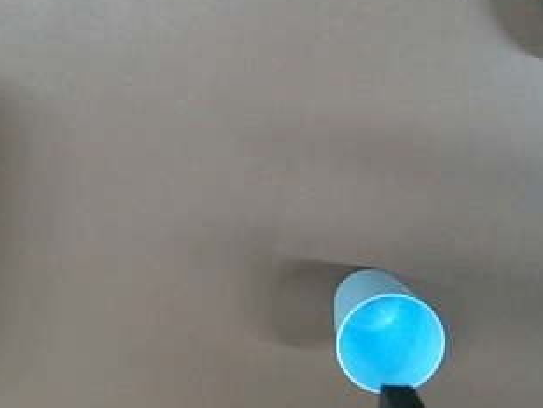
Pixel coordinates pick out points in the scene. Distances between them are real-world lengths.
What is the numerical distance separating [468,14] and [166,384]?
39.0cm

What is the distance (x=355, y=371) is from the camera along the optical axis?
51.0cm

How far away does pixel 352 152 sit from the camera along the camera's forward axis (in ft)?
1.800

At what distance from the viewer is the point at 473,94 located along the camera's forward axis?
542mm

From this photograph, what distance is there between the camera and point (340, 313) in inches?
20.70

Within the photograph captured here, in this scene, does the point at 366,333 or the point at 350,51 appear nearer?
the point at 350,51

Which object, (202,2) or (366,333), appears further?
(366,333)

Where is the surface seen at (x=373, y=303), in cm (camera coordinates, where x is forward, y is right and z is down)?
(57.3, 8.3, 8.1)

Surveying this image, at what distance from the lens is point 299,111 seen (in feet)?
1.767

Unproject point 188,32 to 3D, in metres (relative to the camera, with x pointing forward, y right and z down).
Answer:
(0.519, -0.064, -0.133)

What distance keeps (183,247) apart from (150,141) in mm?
91

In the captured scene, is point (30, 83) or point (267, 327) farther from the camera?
point (267, 327)

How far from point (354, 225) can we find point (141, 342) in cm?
20.4

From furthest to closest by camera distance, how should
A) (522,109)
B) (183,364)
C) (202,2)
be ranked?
(183,364)
(522,109)
(202,2)

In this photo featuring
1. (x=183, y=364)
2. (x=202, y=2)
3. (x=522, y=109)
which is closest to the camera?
(x=202, y=2)

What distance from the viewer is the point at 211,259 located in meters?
0.564

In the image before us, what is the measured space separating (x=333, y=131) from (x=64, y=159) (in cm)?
21.7

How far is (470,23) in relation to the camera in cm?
52.9

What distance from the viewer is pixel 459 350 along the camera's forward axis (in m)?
0.594

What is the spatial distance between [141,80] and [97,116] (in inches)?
1.82

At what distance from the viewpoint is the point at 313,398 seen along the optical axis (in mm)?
598

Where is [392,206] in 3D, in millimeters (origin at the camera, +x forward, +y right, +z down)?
(561, 97, 1)

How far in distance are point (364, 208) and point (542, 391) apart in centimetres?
22.5
